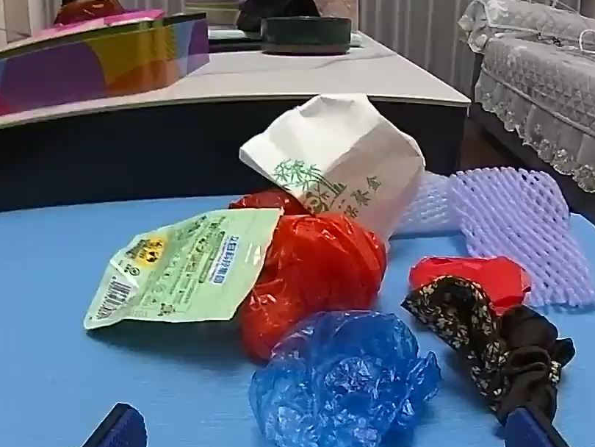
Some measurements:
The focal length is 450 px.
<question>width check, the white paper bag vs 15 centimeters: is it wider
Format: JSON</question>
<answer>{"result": false}</answer>
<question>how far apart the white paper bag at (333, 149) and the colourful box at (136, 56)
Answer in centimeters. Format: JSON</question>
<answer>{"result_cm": 24.1}</answer>
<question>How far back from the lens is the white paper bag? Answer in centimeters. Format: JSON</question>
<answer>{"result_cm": 29.6}</answer>
